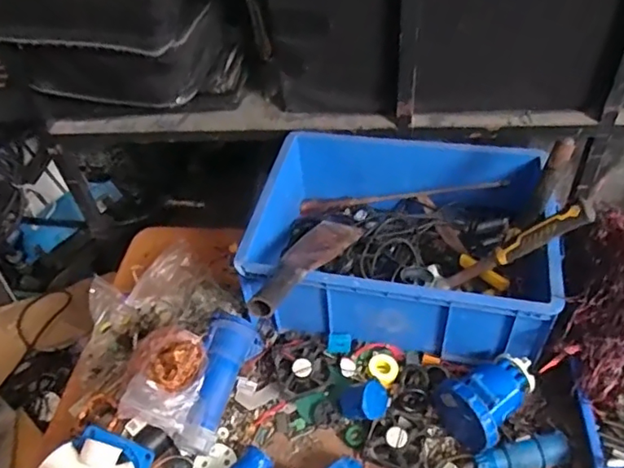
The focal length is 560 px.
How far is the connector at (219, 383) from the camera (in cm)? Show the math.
Edge pixels: (242, 318), (191, 452)
Physical size ≈ 21.9 cm
Size in pixels = √((242 − 191)² + (452 − 318)²) = 143 px
Distance from the camera = focal length × physical size ÷ size in pixels = 560 × 21.9 ÷ 143 = 85.8 cm
